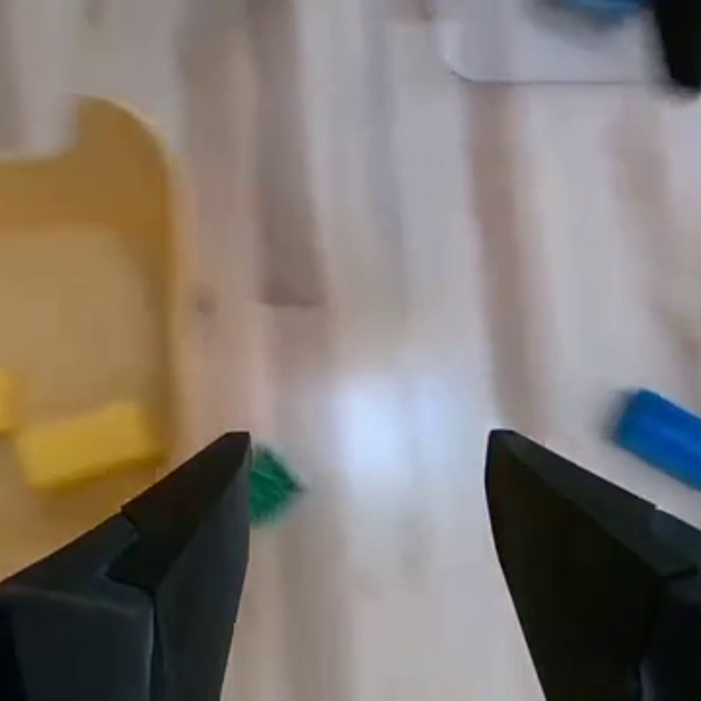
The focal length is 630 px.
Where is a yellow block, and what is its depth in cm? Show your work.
Position in the image: (73, 448)
Opposite edges: (20, 463), (151, 427)
Span in pixels = sqrt((151 - 20)^2 + (463 - 427)^2) = 136 px
Physical span ≈ 6.5 cm
Depth = focal length * physical span / span in pixels = 630 * 6.5 / 136 = 30.1 cm
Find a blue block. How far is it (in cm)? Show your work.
Position in the image: (692, 448)
Opposite edges: (665, 470), (694, 415)
Span in pixels = sqrt((694 - 665)^2 + (470 - 415)^2) = 62 px
Physical span ≈ 3.5 cm
Depth = focal length * physical span / span in pixels = 630 * 3.5 / 62 = 35.6 cm
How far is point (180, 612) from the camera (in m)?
0.068
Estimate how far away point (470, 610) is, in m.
0.339
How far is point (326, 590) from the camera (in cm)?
33.5
